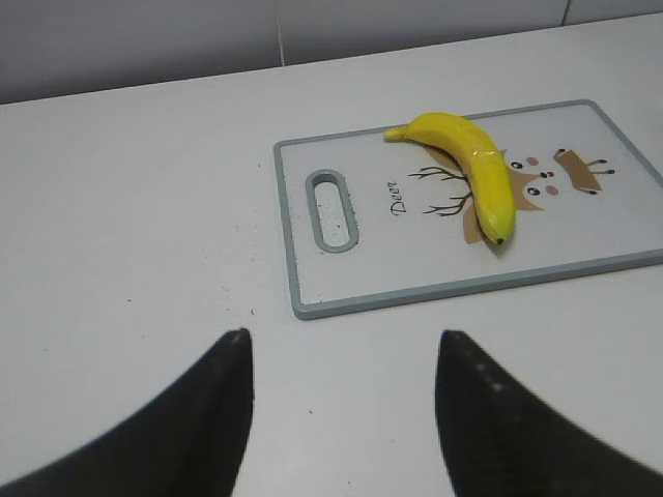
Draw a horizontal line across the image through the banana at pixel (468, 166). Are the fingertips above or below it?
below
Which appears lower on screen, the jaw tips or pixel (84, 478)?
pixel (84, 478)
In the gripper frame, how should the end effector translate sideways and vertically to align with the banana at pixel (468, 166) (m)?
right by 0.125m; down by 0.039m
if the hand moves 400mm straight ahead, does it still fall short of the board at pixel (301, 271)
no
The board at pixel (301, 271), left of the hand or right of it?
left
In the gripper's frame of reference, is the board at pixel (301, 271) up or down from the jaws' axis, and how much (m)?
down by 0.116m
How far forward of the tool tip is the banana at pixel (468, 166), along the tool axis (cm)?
38.5cm
